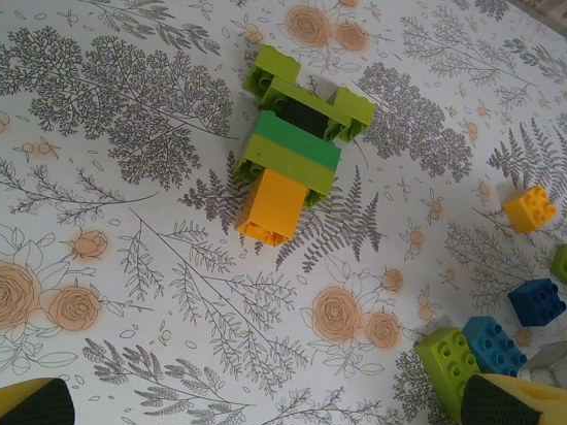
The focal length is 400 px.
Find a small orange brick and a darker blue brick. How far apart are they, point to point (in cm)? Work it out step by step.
Small orange brick: pixel (529, 209), depth: about 35.1 cm
Darker blue brick: pixel (538, 301), depth: about 33.0 cm
Gap in the image plane: about 7.8 cm
Depth gap = 35.1 - 33.0 = 2.1 cm
Straight-line distance = sqrt(gap in the image plane^2 + depth gap^2) = sqrt(7.8^2 + 2.1^2) = 8.1 cm
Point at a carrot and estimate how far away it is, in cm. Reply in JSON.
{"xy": [292, 155], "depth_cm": 27.0}
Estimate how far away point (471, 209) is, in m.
0.355
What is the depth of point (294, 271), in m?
0.289
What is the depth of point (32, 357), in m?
0.228
